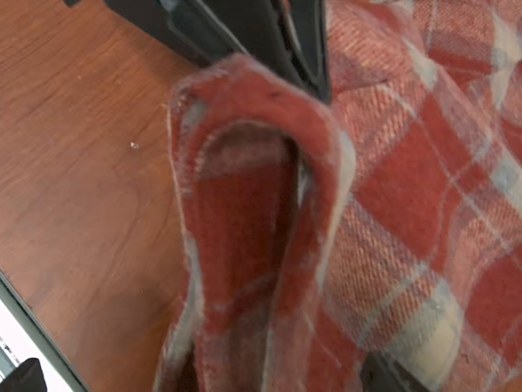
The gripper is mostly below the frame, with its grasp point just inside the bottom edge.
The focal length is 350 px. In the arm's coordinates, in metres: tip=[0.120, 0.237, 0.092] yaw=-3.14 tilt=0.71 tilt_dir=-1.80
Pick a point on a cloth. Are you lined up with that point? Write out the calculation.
Cloth: at (519, 122)
Spot straight below the gripper: (184, 328)
Gap right in the picture ≈ 0.220 m
Gap up in the picture ≈ 0.119 m
Picture right, in the arm's axes = (cos(yaw), sin(yaw)) = (cos(-3.14), sin(-3.14)) = (-1.000, -0.002)
Picture up, in the arm's axes = (-sin(yaw), cos(yaw)) = (0.002, -1.000)
Move = gap right · picture right + gap up · picture up = 0.220 · (-1.000, -0.002) + 0.119 · (0.002, -1.000) = (-0.220, -0.119) m
Goal = tip + move = (0.120, 0.237) + (-0.220, -0.119) = (-0.100, 0.118) m
Distance to move = √((-0.220)² + (-0.119)²) = 0.250 m
Lined up (within 0.02 m)? 0.250 ≥ 0.02, so no
